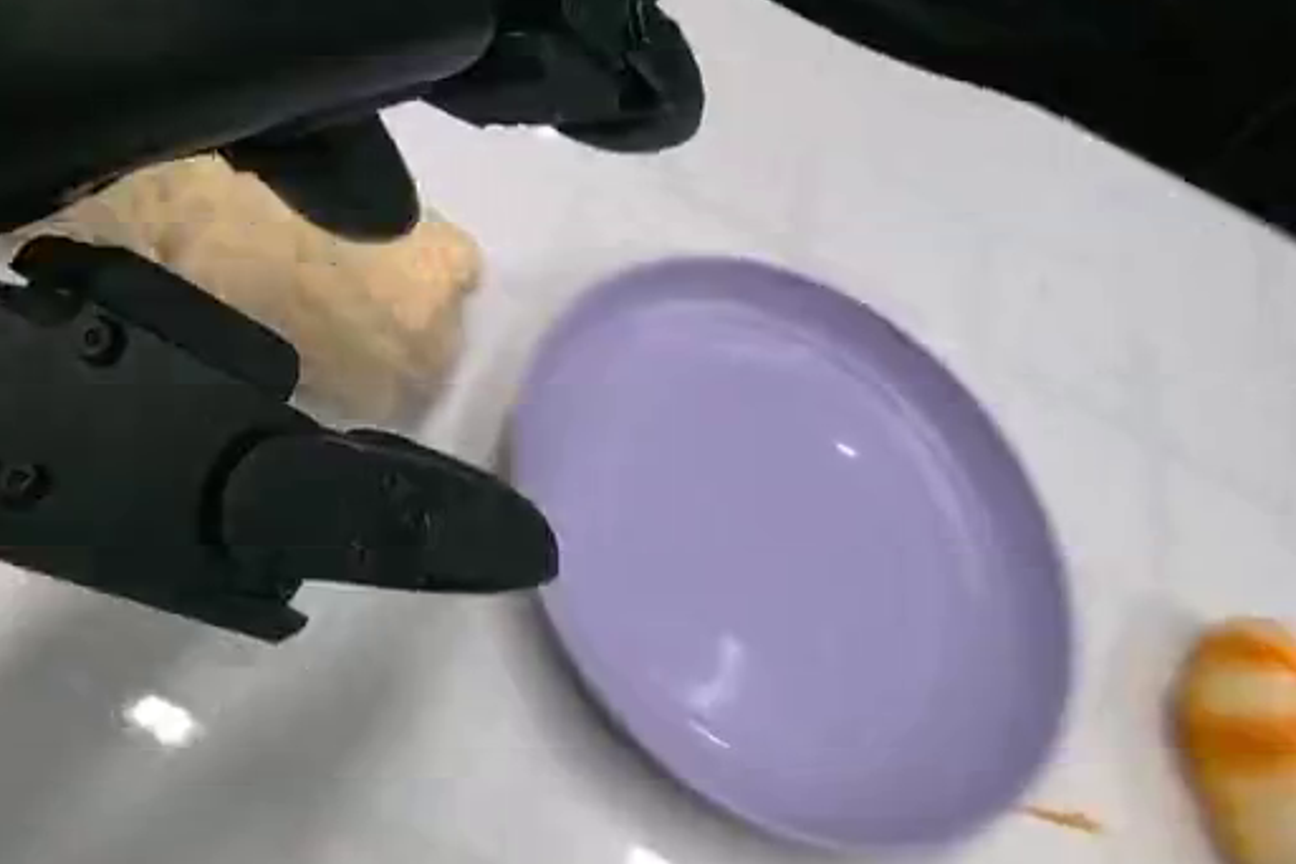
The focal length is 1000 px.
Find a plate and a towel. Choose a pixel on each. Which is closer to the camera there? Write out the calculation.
Plate: pixel (804, 557), depth ≈ 33.2 cm
Towel: pixel (337, 304), depth ≈ 29.8 cm
Depths: 29.8 < 33.2
Closer: towel
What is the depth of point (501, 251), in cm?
37.5
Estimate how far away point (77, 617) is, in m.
0.254
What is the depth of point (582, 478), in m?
0.322
